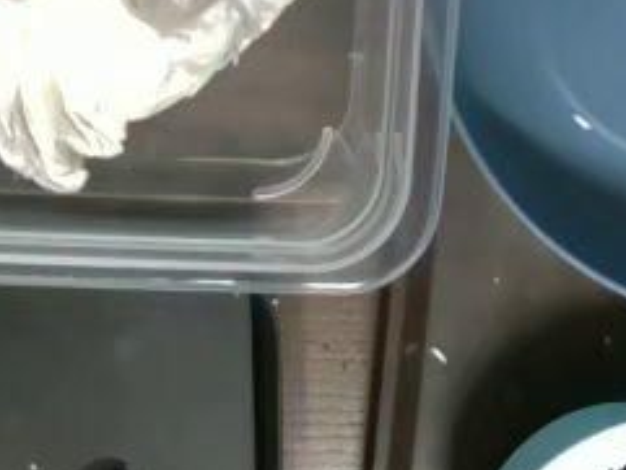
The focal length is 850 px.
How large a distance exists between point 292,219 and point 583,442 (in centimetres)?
10.9

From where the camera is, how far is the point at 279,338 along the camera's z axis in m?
0.276

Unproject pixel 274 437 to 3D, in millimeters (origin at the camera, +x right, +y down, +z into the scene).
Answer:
(-12, 66, 280)

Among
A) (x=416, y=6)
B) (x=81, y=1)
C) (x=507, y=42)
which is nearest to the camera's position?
(x=416, y=6)

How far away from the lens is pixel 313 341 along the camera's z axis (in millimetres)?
277

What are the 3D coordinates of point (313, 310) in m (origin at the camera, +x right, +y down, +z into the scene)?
(0.001, 0.024, 0.276)

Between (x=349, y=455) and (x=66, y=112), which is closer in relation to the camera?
(x=66, y=112)

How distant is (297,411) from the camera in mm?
279

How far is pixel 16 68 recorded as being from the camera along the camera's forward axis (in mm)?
207

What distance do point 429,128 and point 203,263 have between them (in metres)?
0.051

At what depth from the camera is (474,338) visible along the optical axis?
0.277 m

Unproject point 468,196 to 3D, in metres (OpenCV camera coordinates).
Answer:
(0.051, -0.013, 0.271)

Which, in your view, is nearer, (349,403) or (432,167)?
(432,167)

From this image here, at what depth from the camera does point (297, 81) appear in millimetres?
265

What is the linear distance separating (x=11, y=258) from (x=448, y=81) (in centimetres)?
9.0

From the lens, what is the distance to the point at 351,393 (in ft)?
0.915

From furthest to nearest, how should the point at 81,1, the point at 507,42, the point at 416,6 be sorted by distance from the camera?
the point at 507,42 > the point at 81,1 > the point at 416,6

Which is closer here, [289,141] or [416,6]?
[416,6]

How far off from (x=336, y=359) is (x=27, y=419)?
100 millimetres

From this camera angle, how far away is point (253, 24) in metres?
0.230

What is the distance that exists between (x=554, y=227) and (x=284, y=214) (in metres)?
0.084

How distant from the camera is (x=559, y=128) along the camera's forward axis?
0.872 feet

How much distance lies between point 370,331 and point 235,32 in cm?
10.9
